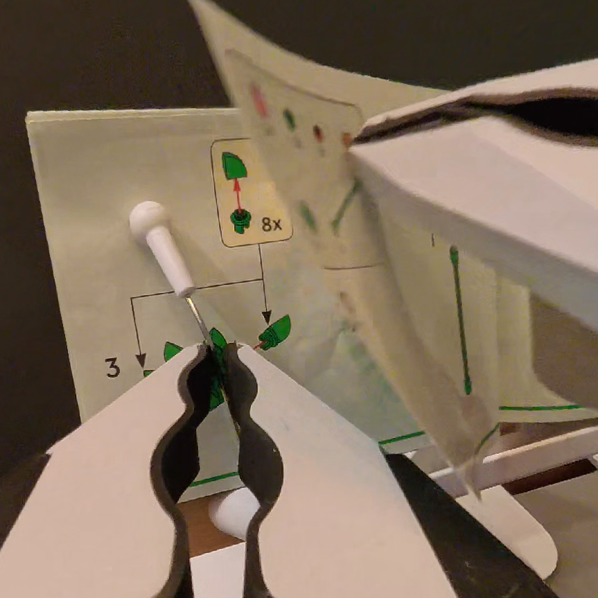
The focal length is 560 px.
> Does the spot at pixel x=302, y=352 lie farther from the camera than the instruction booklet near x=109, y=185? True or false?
true
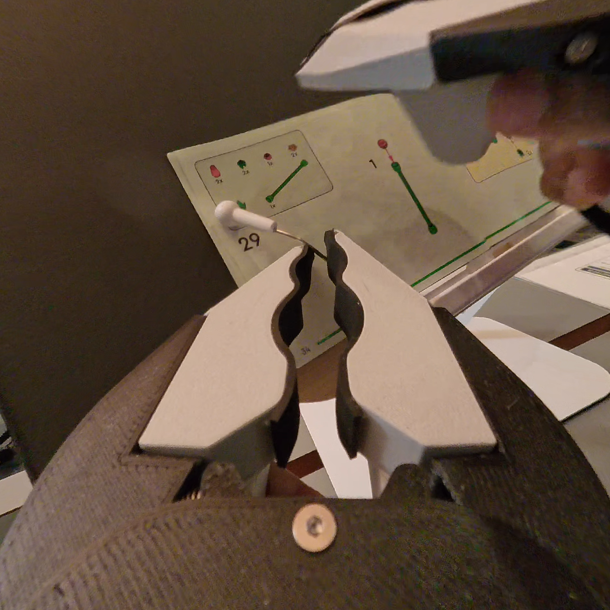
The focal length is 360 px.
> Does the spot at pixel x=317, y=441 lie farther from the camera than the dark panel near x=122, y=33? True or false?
true
